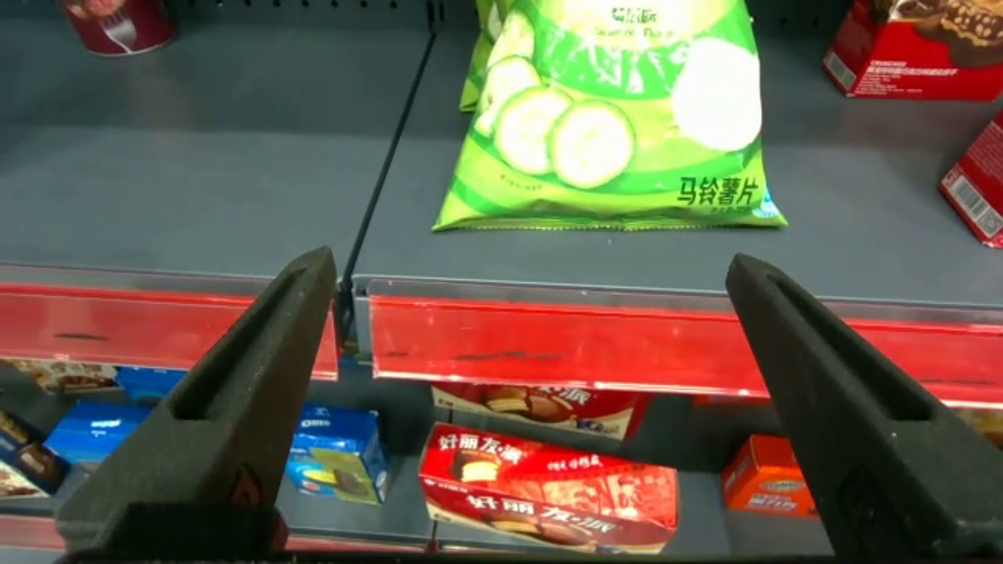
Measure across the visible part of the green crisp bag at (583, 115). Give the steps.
Actual span ≈ 12.3 cm
Opposite edges: (474, 115), (760, 115)
Span in the image = 760 - 474 = 286 px
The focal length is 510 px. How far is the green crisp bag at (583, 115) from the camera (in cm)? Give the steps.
Depth = focal length · actual span / span in the image = 510 · 12.3 / 286 = 21.9 cm
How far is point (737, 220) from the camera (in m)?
0.241
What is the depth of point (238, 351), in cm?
8.8
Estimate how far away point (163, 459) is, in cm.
6.8
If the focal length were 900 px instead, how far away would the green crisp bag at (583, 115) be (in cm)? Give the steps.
Depth = focal length · actual span / span in the image = 900 · 12.3 / 286 = 38.7 cm
